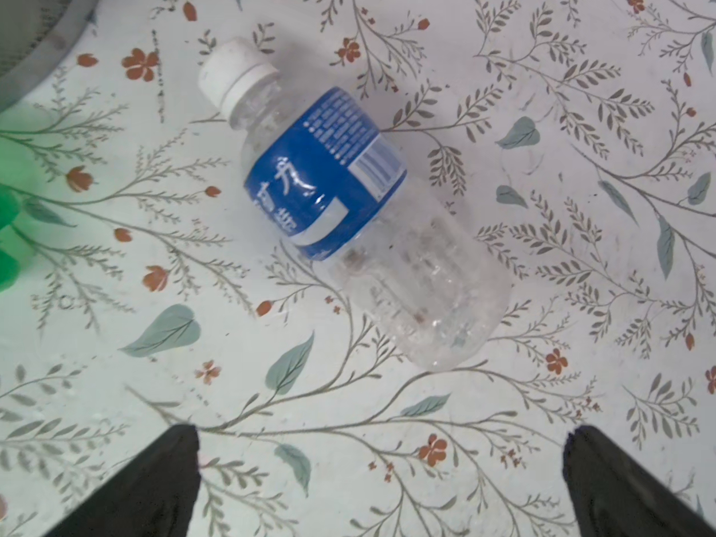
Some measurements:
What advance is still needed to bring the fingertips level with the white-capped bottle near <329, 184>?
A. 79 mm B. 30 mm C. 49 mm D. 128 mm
A
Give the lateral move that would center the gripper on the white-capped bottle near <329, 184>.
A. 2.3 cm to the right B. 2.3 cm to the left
B
